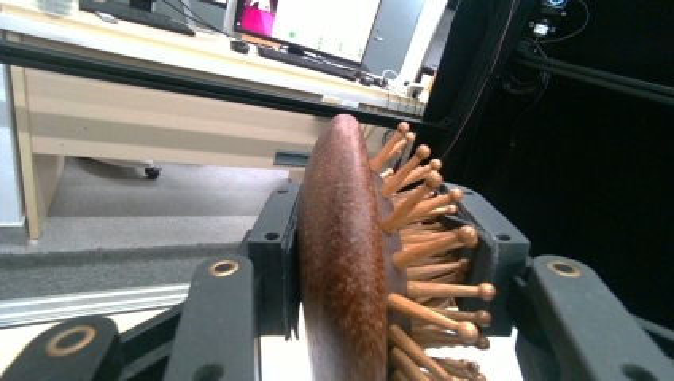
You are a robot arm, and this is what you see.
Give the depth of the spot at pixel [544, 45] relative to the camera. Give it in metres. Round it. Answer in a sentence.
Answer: Measured from the camera, the spot at pixel [544, 45] is 1.21 metres away.
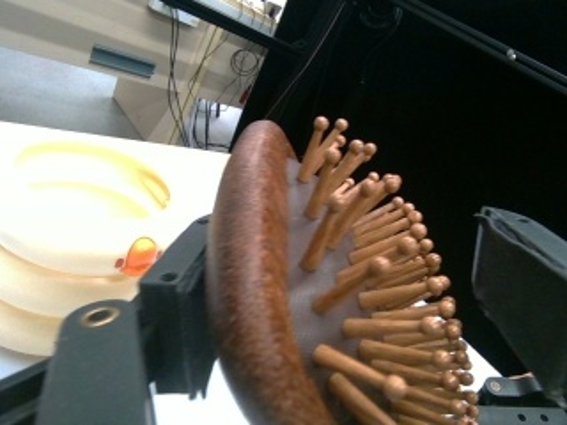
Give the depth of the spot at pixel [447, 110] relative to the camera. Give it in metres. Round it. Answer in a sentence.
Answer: Measured from the camera, the spot at pixel [447, 110] is 1.25 metres away.
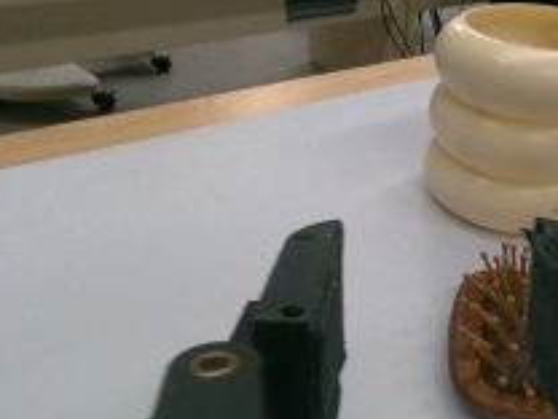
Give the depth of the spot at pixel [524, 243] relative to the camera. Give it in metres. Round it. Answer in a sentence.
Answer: Measured from the camera, the spot at pixel [524, 243] is 0.29 metres away.
